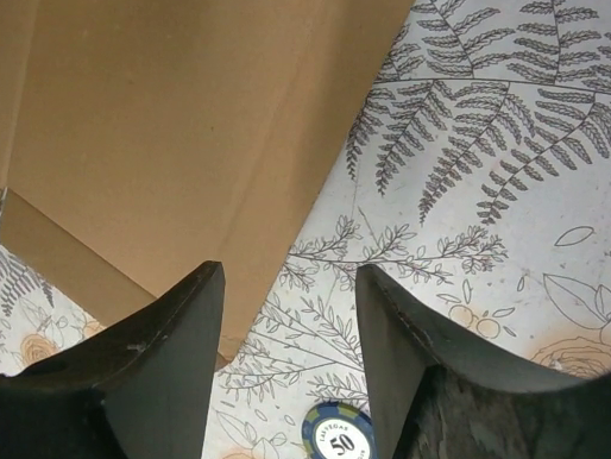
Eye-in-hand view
What's the z-distance of the small chip at (339, 439) from the camera, in centimetres? No need to be exact.
23
To get my fingers lined up with the small chip at (339, 439), which way and how far do I move sideways, in centimetres? No need to be exact. Use signs: + is right.
2
